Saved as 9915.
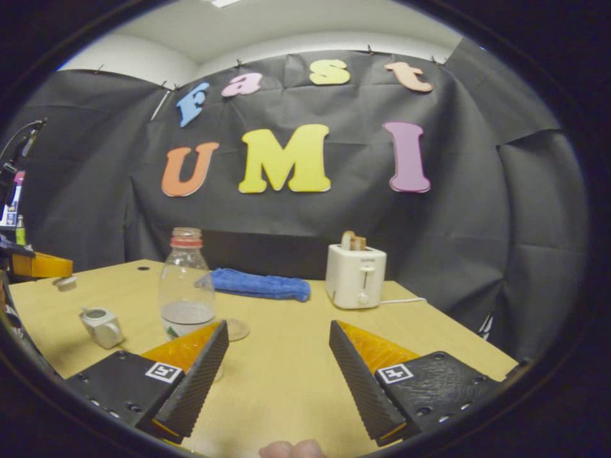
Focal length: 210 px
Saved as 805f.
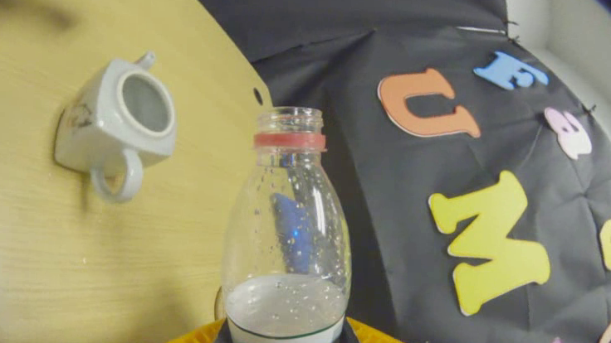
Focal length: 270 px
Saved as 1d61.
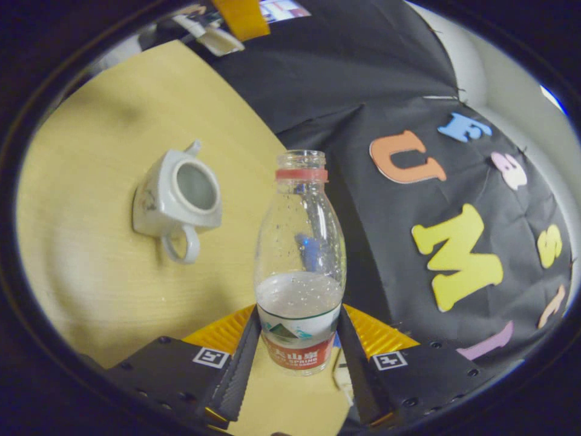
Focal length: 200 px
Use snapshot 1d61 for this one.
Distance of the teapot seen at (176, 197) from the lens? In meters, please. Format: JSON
{"answer_m": 0.109}
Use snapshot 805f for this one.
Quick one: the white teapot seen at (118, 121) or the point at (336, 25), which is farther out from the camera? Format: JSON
{"answer": "point at (336, 25)"}
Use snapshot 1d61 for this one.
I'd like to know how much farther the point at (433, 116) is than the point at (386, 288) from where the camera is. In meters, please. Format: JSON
{"answer_m": 0.269}
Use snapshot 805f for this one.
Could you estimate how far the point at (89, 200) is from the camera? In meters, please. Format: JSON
{"answer_m": 0.136}
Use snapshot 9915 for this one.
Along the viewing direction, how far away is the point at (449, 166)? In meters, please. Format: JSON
{"answer_m": 0.578}
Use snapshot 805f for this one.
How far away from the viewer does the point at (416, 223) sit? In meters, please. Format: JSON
{"answer_m": 0.595}
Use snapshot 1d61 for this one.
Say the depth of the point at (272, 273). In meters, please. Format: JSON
{"answer_m": 0.104}
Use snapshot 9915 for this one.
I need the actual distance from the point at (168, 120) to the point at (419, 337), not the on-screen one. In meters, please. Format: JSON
{"answer_m": 1.663}
